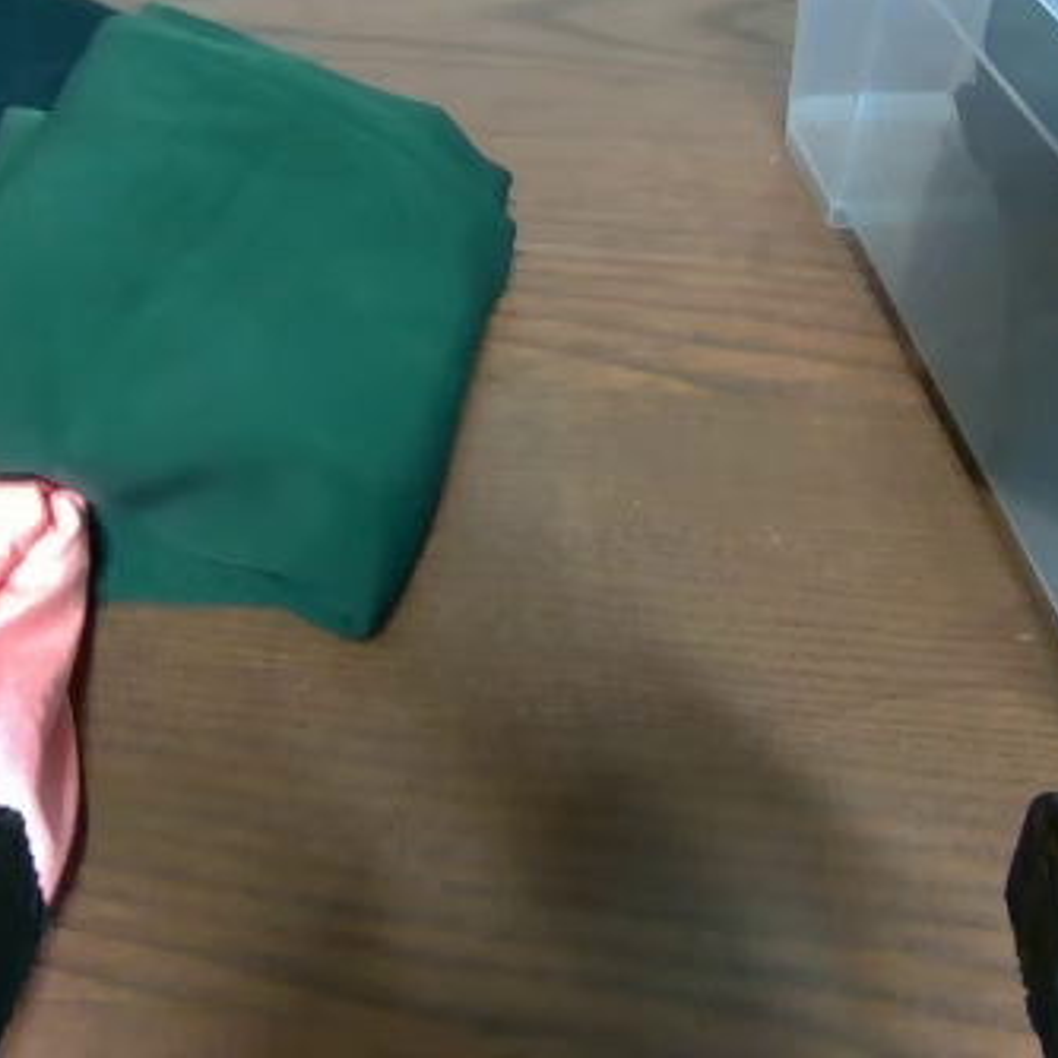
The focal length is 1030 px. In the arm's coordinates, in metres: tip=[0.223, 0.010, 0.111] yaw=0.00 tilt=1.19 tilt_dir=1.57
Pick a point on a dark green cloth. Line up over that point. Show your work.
Dark green cloth: pixel (185, 331)
Spot straight below the gripper: below the image
Offset right in the image ≈ -0.072 m
Offset up in the image ≈ 0.148 m
Image right, in the arm's axes = (cos(yaw), sin(yaw)) = (cos(0.00), sin(0.00)) = (1.000, 0.000)
Image up, in the arm's axes = (-sin(yaw), cos(yaw)) = (0.000, 1.000)
Move = offset right * image right + offset up * image up = -0.072 * (1.000, 0.000) + 0.148 * (0.000, 1.000) = (-0.072, 0.148) m
New position = tip + move = (0.223, 0.010) + (-0.072, 0.148) = (0.151, 0.158) m
Distance to move = sqrt((-0.072)^2 + 0.148^2) = 0.165 m
Already lined up (within 0.02 m)? 0.165 >= 0.02, so no
